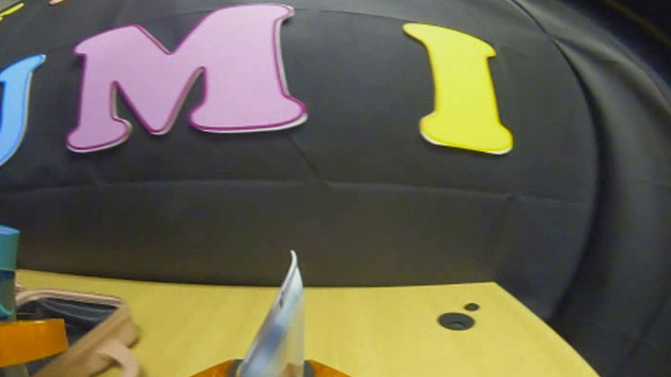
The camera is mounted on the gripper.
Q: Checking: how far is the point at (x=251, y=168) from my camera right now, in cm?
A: About 37 centimetres
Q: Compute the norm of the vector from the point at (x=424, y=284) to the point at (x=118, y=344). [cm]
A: About 45 centimetres
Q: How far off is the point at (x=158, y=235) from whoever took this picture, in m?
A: About 0.38 metres
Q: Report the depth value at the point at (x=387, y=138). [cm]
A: About 39 centimetres
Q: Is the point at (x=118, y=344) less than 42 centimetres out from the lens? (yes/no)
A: Yes
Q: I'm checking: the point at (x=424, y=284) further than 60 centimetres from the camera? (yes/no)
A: No
